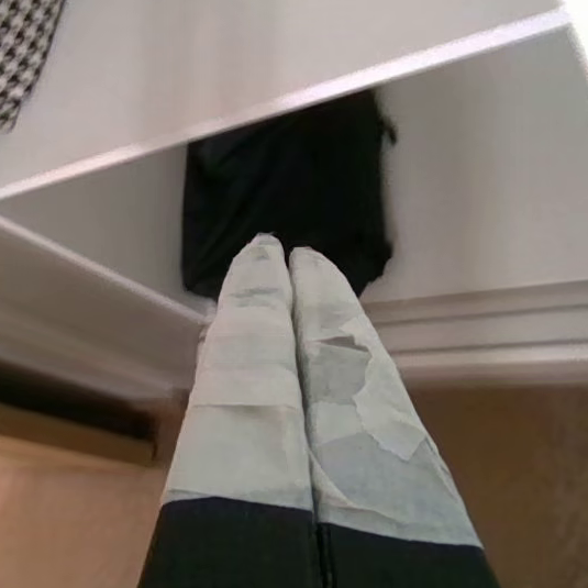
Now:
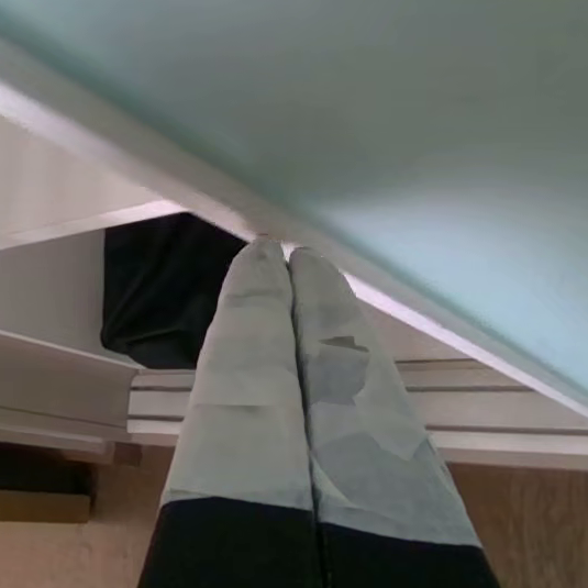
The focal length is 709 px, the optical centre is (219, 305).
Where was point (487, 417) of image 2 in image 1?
[535, 335]
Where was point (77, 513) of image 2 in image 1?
[140, 459]
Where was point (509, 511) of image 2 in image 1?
[552, 422]
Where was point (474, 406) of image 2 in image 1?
[523, 327]
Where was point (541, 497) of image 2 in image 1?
[580, 408]
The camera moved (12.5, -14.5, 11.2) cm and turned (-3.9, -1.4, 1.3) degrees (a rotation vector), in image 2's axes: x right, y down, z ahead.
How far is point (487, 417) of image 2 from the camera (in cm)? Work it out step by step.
Match in image 1: (535, 335)
Lens distortion: small
With the camera's turn undone = (535, 335) rotated by (3.9, 1.4, -1.3) degrees = (556, 279)
Disparity in y = 279 - 417 = -138 px
Pixels from centre = 279 - 305 = -26 px
Depth = (focal length * move down - pixels from centre * move ahead) / disparity = (709 * (-14.5) - (-26) * 11.2) / (-138) = (-10280.5 - (-291.2)) / (-138) = -9989.3 / (-138) = 72.4 cm
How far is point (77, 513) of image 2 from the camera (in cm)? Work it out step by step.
Match in image 1: (140, 459)
Lens distortion: small
With the camera's turn undone = (140, 459) rotated by (3.9, 1.4, -1.3) degrees = (161, 410)
Disparity in y = 410 - 513 = -103 px
Pixels from centre = 410 - 305 = 105 px
Depth = (focal length * move down - pixels from centre * move ahead) / disparity = (709 * (-14.5) - 105 * 11.2) / (-103) = (-10280.5 - 1176) / (-103) = -11456.5 / (-103) = 111.2 cm
